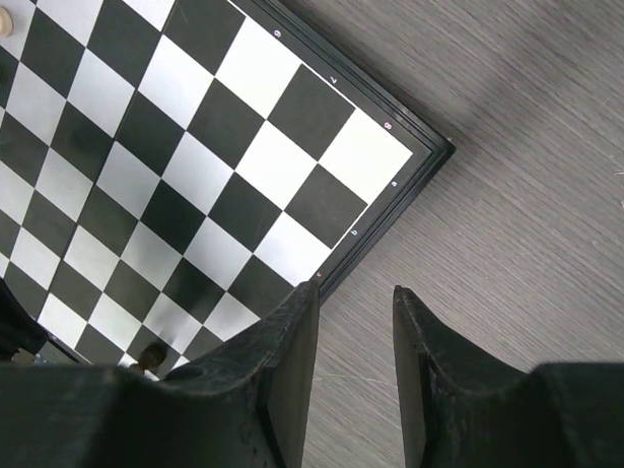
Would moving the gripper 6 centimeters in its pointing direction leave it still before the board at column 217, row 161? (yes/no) Yes.
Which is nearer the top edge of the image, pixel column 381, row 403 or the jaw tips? The jaw tips.
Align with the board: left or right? left
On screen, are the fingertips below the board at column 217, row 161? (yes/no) Yes.
